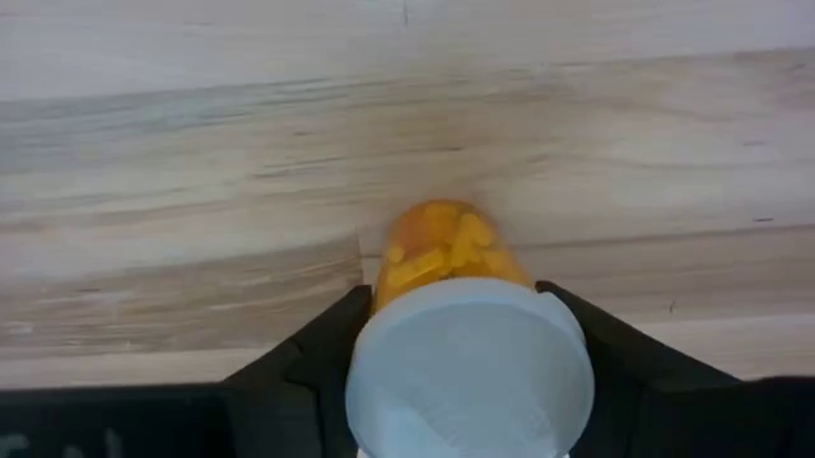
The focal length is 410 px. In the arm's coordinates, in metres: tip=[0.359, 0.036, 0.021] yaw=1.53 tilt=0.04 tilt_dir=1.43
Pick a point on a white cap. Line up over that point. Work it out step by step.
White cap: pixel (465, 363)
Going straight down, the gripper lands at: (449, 304)
Offset right in the image ≈ -0.001 m
Offset up in the image ≈ 0.009 m, ignoring height (the point only appears below the landing spot because of the viewpoint)
Image right, in the arm's axes = (cos(yaw), sin(yaw)) = (cos(1.53), sin(1.53)) = (0.041, 0.999)
Image up, in the arm's axes = (-sin(yaw), cos(yaw)) = (-0.999, 0.041)
Move = offset right × image right + offset up × image up = -0.001 × (0.041, 0.999) + 0.009 × (-0.999, 0.041) = (-0.009, -0.001) m
Target = tip + move = (0.359, 0.036) + (-0.009, -0.001) = (0.350, 0.035) m
Distance to move = √((-0.009)² + (-0.001)²) = 0.009 m
Lined up to begin with (within 0.02 m)? 0.009 < 0.02, so yes
